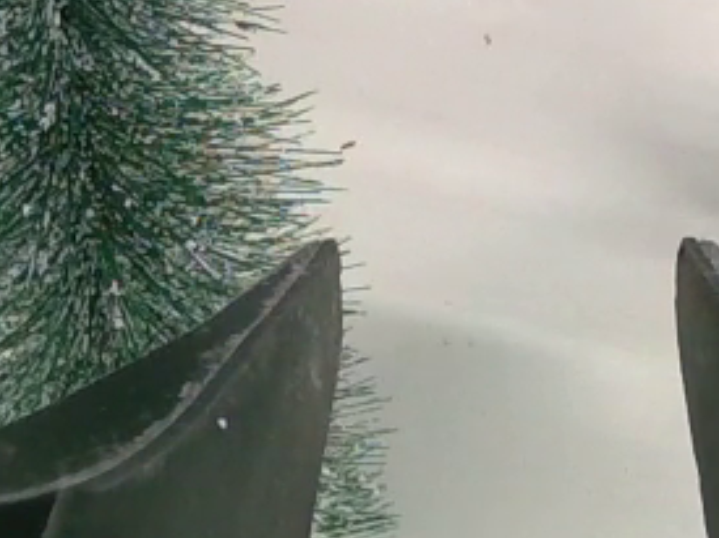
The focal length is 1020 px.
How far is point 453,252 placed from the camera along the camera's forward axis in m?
0.568

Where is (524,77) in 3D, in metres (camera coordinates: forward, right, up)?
(0.657, 0.108, 0.126)

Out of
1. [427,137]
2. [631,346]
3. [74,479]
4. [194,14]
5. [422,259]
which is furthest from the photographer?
[427,137]

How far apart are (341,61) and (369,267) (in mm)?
178

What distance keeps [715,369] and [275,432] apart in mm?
51

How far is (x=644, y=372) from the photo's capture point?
511mm

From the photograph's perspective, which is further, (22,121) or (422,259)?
(422,259)

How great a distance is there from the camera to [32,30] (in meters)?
0.231

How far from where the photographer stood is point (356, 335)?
21.19 inches

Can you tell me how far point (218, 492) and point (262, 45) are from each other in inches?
24.52

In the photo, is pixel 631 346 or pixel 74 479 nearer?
pixel 74 479

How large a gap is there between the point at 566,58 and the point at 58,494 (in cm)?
63.9

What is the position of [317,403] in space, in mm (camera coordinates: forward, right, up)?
(137, -5, -17)

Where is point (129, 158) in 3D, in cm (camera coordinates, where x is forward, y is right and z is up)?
(25.0, -5.4, 2.7)

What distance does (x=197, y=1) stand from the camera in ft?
0.779

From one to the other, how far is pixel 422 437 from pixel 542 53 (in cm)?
29.9

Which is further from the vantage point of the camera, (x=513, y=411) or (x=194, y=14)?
(x=513, y=411)

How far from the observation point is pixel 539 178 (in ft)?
1.965

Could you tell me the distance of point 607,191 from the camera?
0.590 m

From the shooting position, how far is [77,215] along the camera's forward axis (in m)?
0.255

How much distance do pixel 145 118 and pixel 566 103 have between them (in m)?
0.439

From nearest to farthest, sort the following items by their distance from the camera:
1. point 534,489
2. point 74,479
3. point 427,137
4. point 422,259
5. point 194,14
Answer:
point 74,479 → point 194,14 → point 534,489 → point 422,259 → point 427,137

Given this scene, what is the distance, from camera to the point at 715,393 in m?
0.119
